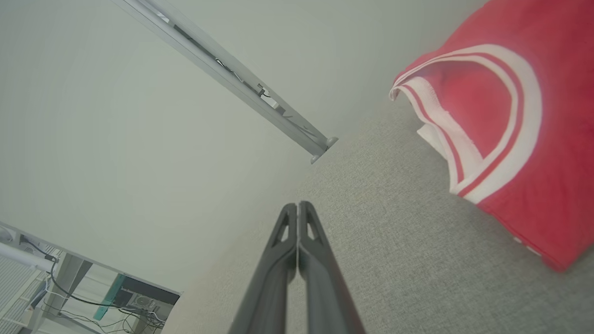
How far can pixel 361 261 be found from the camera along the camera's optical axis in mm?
215

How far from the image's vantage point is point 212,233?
940 millimetres

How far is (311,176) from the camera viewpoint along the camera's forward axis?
0.415 m

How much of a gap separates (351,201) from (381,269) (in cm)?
9.6

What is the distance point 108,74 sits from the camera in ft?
2.179

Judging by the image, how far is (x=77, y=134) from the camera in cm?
74.2

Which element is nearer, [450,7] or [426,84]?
[426,84]

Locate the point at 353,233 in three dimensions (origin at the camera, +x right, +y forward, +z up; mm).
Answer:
(58, 244, -69)

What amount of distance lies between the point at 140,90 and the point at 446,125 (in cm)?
76.8

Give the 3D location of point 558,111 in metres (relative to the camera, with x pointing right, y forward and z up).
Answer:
(0.146, 0.132, 0.032)

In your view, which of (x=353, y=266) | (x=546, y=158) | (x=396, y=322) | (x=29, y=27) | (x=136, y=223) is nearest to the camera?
(x=546, y=158)

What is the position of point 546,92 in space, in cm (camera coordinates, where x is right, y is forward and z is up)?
(14.6, 13.9, 4.4)

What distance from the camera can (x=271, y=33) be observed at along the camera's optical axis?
635 millimetres

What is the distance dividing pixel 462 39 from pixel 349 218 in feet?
0.627

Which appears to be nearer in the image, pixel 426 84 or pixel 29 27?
pixel 426 84

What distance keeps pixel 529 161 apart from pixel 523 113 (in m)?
0.035

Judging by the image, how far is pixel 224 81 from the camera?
26.91 inches

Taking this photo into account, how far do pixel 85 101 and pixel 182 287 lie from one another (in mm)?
866

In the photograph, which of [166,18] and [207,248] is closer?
[166,18]

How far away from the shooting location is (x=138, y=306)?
54.74 inches

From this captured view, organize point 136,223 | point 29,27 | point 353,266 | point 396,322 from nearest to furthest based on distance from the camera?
point 396,322
point 353,266
point 29,27
point 136,223

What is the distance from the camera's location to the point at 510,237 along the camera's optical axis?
14.4 cm

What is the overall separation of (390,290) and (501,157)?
11.9 cm
